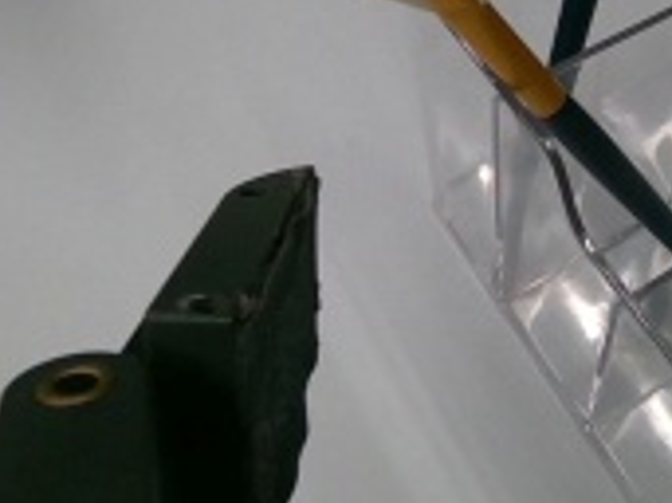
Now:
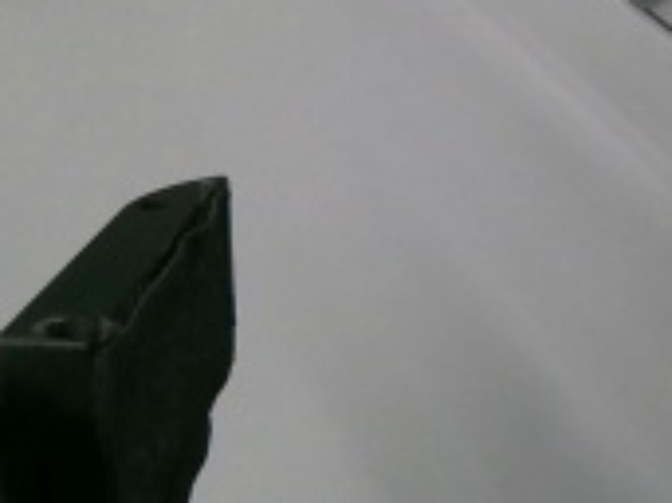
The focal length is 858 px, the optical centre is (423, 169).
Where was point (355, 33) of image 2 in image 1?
hidden
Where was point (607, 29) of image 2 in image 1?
[461, 322]
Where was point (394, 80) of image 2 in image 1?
hidden
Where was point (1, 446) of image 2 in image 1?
on the gripper
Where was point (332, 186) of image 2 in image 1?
hidden
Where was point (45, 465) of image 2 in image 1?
on the gripper
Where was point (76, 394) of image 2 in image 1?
on the gripper
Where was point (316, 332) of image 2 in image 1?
out of view
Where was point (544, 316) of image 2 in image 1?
out of view
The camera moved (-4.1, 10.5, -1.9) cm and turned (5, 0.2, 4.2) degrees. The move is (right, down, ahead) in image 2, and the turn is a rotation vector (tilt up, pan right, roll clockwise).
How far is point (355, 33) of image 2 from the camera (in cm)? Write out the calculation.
Same point in image 1: hidden, so can't triangulate
Depth by eye ≈ 26.8 cm
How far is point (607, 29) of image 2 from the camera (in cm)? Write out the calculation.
Same point in image 1: (461, 322)
Lens distortion: small
Corrected for the turn = (461, 322) rotated by (-5, -0.2, -4.2) degrees = (473, 397)
Shift in y = 397 - 29 = 368 px
Pixels from centre = 397 - 169 = 228 px
Depth = (focal length · move down - pixels from centre · move ahead) / shift = (858 · 10.5 - 228 · (-1.9)) / 368 = (9009 - (-433.2)) / 368 = 9442.2 / 368 = 25.7 cm
